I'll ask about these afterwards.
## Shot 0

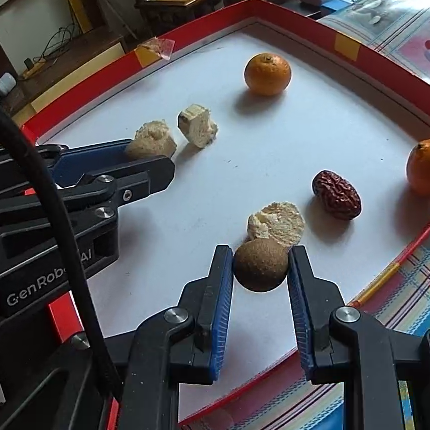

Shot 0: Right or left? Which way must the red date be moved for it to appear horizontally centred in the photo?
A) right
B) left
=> B)
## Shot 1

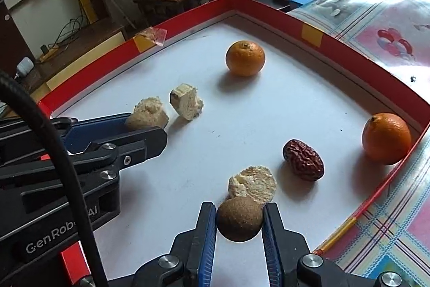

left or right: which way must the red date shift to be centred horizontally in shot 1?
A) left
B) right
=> A)
